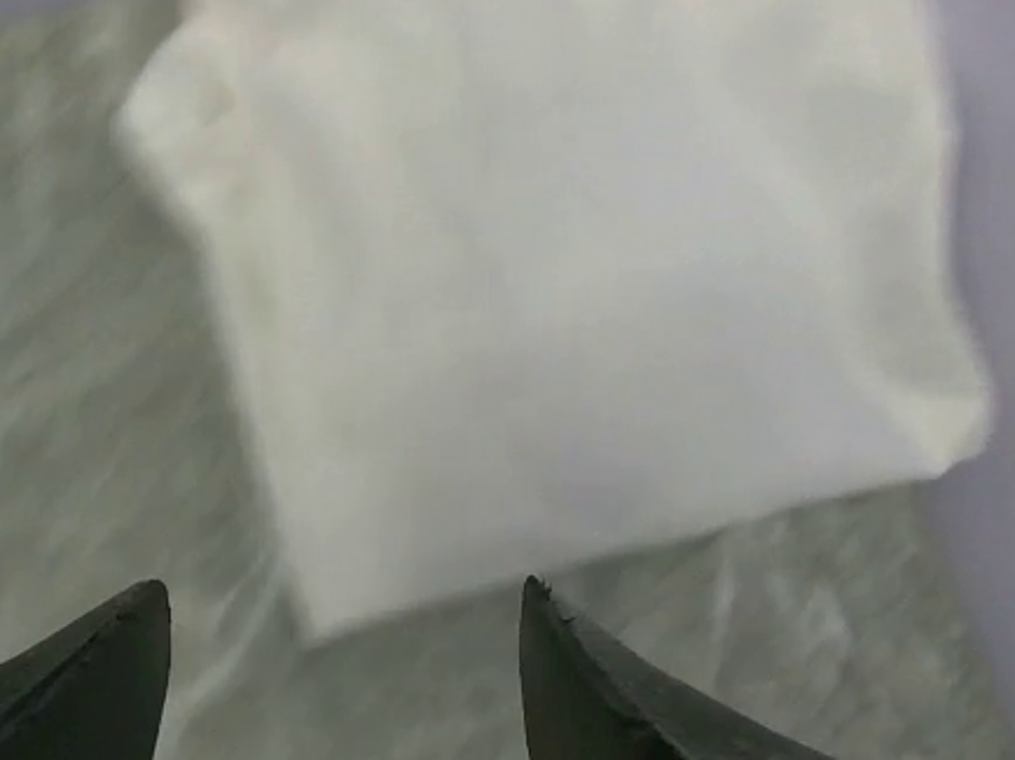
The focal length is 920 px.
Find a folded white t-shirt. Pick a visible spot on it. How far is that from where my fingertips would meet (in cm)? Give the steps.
Where the fingertips would meet: pixel (341, 607), depth ≈ 14.9 cm
Folded white t-shirt: pixel (590, 265), depth ≈ 34.5 cm
Ahead = object depth − fingertip depth = 34.5 − 14.9 = 19.6 cm
Right of the fingertips ≈ 8.7 cm
Down from the fingertips ≈ -10.4 cm
Total distance = √(ahead² + right² + down²) = √(19.6² + 8.7² + (-10.4)²) = 23.8 cm
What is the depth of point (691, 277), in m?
0.355
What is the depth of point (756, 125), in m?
0.359
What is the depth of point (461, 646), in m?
0.315
